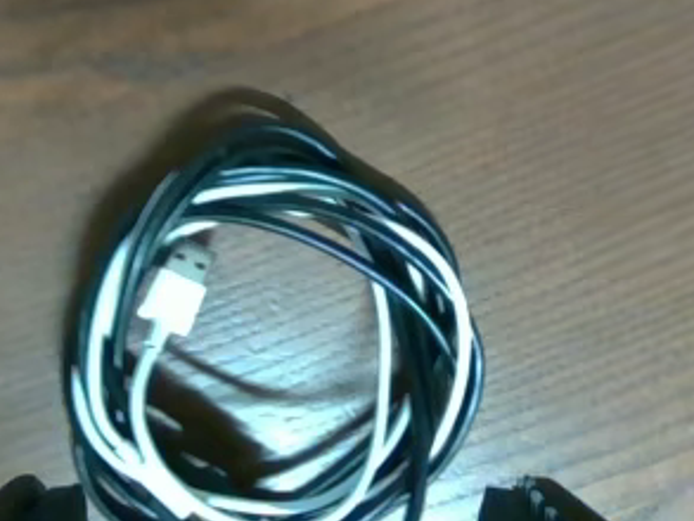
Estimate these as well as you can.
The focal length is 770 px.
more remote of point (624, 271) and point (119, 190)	point (624, 271)
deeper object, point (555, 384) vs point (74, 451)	point (555, 384)
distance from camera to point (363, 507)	9 inches
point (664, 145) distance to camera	10 inches
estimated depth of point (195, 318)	9 inches
